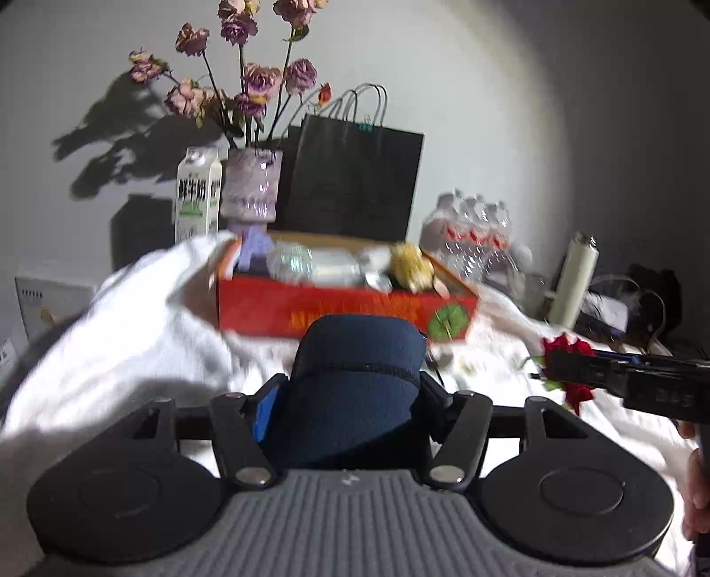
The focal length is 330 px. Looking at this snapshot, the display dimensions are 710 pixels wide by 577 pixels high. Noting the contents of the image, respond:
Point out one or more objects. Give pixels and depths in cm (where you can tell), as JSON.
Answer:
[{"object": "milk carton", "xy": [197, 195], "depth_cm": 53.6}, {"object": "navy zip pouch", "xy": [355, 386]}, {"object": "clear plastic bottle", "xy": [310, 266]}]

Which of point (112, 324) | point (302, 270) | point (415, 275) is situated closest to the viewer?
point (112, 324)

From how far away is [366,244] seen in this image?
56.5 centimetres

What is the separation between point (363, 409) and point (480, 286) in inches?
19.99

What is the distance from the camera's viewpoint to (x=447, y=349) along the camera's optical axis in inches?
15.88

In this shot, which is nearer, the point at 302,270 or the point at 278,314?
the point at 278,314

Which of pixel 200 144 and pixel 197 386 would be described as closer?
pixel 197 386

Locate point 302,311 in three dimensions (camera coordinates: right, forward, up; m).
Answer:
(-0.054, 0.360, -0.016)

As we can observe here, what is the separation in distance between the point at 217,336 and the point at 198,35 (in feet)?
1.682

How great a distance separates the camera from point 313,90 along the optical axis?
2.042 ft

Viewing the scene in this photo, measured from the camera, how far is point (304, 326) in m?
0.370

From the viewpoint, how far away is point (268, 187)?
1.980ft

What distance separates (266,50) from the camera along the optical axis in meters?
0.573

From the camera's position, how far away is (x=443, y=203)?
746 mm

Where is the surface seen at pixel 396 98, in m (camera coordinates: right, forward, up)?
(0.101, 0.646, 0.446)

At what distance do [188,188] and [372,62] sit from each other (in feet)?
1.573

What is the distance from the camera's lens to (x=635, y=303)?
0.666 metres

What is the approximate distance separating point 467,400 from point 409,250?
0.432m
